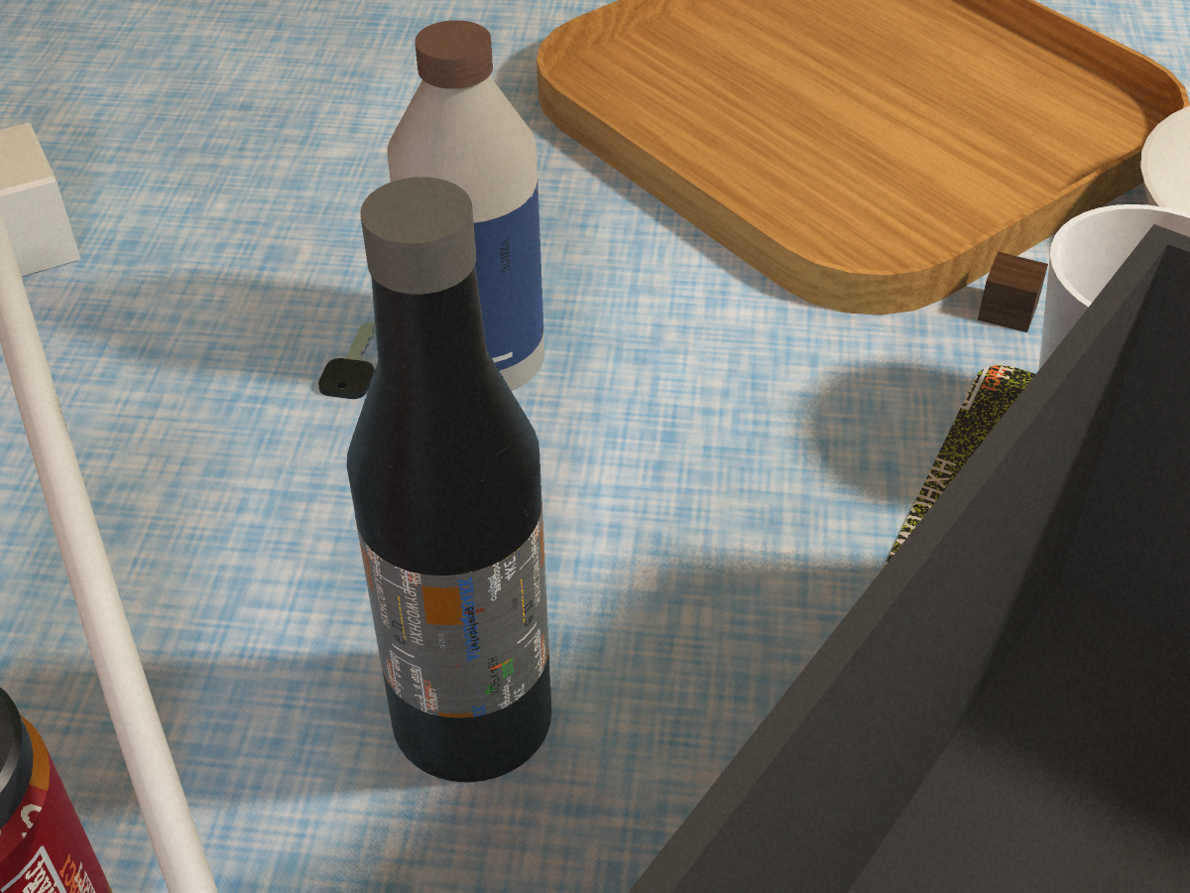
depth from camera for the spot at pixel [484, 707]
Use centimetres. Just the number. 52.1
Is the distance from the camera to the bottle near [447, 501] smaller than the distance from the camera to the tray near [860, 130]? Yes
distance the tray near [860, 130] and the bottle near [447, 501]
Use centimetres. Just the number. 47.5
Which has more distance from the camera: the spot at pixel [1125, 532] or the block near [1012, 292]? block near [1012, 292]
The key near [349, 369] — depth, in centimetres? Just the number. 70.4
